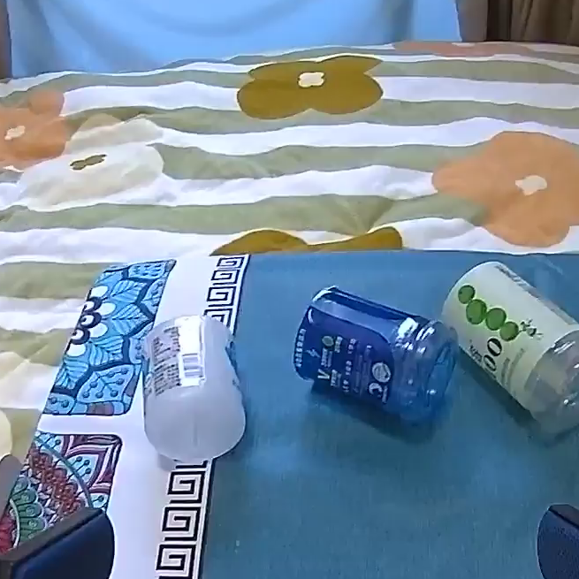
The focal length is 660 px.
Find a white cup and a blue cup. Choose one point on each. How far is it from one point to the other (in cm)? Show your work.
White cup: at (191, 388), depth ≈ 37.4 cm
Blue cup: at (372, 355), depth ≈ 38.7 cm
Offset across the image ≈ 10.6 cm
Depth offset = 38.7 - 37.4 = 1.3 cm
Straight-line distance = √(offset across the image² + depth offset²) = √(10.6² + 1.3²) = 10.7 cm
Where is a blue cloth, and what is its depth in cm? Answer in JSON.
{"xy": [339, 545], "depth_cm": 36.3}
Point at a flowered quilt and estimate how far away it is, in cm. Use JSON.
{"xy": [207, 165], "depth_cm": 100.6}
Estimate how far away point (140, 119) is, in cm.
110.0
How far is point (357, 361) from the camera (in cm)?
39.2
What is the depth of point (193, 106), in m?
1.119
